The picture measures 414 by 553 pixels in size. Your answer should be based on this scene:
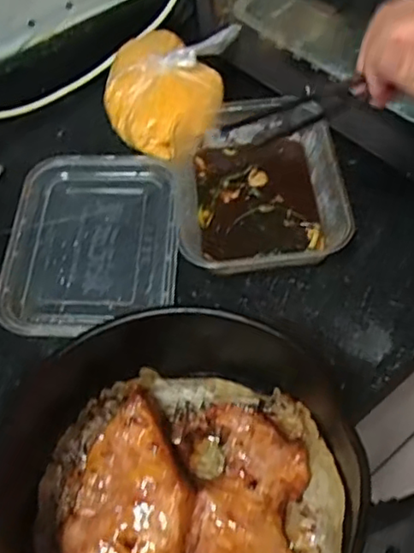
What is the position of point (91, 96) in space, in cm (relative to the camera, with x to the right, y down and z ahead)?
(-13.7, -21.3, 74.3)

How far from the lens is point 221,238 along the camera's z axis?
0.589 metres

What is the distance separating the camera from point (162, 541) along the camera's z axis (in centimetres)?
40.6

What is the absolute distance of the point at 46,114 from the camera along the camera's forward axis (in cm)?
73.9

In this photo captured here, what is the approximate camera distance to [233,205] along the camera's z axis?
2.020 feet

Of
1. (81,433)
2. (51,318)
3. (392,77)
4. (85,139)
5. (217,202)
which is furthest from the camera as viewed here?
(85,139)

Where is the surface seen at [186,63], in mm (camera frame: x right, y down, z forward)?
(-21, -230, 671)

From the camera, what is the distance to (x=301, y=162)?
636 millimetres

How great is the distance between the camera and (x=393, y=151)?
0.590 meters

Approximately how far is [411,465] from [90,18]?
1226 millimetres

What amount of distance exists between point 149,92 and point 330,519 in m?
0.463

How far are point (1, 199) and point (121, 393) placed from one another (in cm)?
28.7

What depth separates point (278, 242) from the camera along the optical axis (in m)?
0.586

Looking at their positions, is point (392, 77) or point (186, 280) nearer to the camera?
point (392, 77)

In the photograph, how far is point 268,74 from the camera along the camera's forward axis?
687 mm

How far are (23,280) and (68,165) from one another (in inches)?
5.47

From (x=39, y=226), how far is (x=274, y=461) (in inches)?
13.42

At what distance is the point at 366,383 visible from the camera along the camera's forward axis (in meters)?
0.503

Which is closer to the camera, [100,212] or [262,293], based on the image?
[262,293]

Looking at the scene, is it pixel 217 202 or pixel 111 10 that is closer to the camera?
pixel 217 202

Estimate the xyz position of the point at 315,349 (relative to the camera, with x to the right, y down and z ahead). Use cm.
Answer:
(9.4, 6.4, 52.1)

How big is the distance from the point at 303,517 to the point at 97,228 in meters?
0.340

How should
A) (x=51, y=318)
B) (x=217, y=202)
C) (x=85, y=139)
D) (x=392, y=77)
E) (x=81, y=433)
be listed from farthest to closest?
1. (x=85, y=139)
2. (x=217, y=202)
3. (x=51, y=318)
4. (x=81, y=433)
5. (x=392, y=77)
